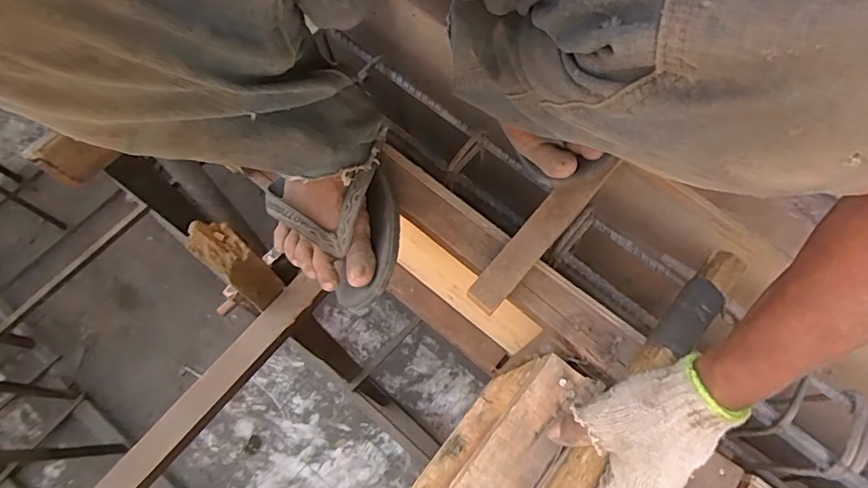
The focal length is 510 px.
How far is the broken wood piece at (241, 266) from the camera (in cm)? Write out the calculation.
Edges: (191, 222), (275, 299)
True span: about 17.3 cm
Apparent span = sqrt((275 - 191)^2 + (299 - 222)^2) = 114 px
Distance = focal length * true span / apparent span = 510 * 17.3 / 114 = 77.4 cm
